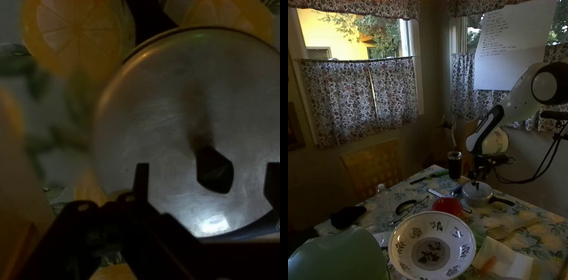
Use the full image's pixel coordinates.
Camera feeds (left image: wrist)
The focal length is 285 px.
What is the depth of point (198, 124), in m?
0.185
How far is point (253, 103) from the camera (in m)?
0.182
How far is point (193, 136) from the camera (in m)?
0.188
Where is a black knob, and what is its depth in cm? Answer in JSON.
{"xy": [215, 170], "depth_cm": 16.3}
